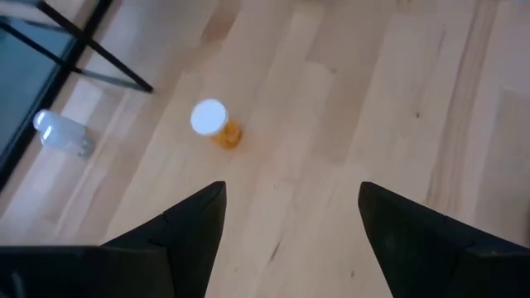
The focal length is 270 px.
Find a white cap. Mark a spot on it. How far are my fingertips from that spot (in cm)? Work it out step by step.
Where the fingertips would meet: pixel (292, 198), depth ~ 11.0 cm
White cap: pixel (210, 112), depth ~ 31.8 cm
Ahead = object depth - fingertip depth = 31.8 - 11.0 = 20.8 cm
Right of the fingertips ~ -7.7 cm
Down from the fingertips ~ -6.5 cm
Straight-line distance = sqrt(ahead**2 + right**2 + down**2) = sqrt(20.8**2 + (-7.7)**2 + (-6.5)**2) = 23.1 cm
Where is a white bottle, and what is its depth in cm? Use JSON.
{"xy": [63, 133], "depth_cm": 39.7}
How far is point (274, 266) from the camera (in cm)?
31.1
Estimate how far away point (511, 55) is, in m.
0.316
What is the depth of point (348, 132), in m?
0.336
